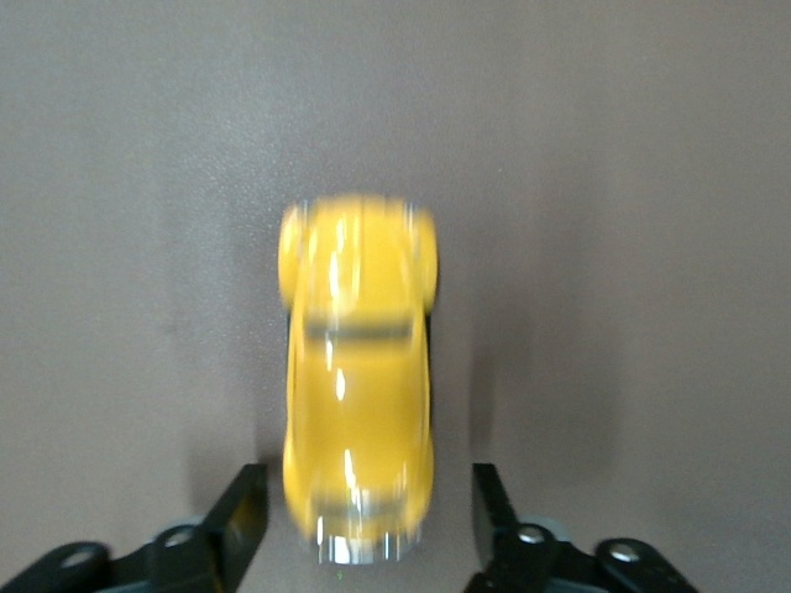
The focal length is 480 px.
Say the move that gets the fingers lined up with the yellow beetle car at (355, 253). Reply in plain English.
Approximately 1 millimetre to the left and 78 millimetres up.
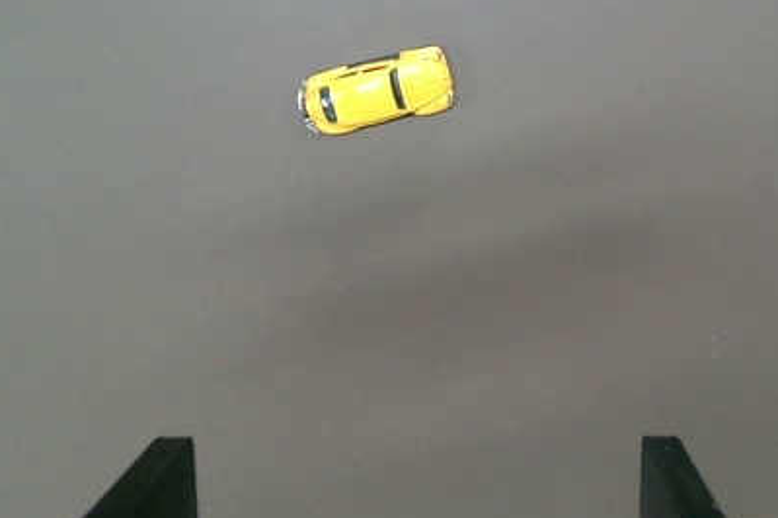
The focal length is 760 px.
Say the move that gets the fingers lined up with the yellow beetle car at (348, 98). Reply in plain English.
Approximately 74 millimetres to the left and 76 millimetres up.
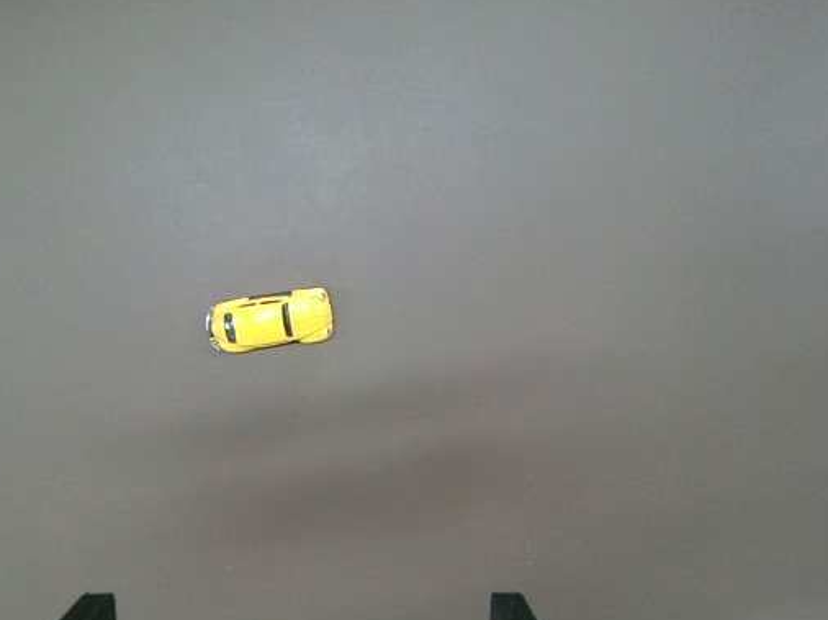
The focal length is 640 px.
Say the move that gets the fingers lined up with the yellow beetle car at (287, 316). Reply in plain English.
Approximately 40 millimetres to the left and 69 millimetres up.
